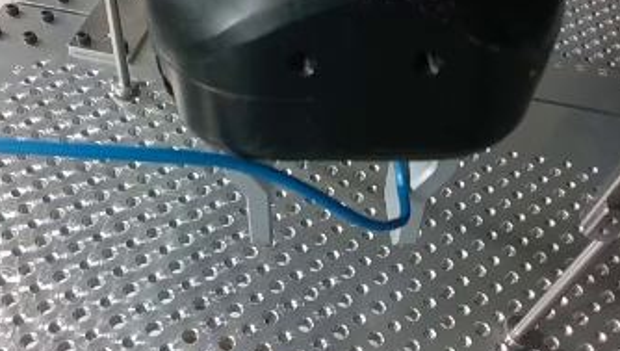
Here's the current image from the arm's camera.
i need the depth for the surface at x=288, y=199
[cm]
37.0 cm
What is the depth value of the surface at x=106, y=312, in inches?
11.9 in
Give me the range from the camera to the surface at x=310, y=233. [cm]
35.4 cm
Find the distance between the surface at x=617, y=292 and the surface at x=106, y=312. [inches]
12.0 in
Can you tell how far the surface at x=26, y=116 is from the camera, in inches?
15.3 in
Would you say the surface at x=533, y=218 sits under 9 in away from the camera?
No
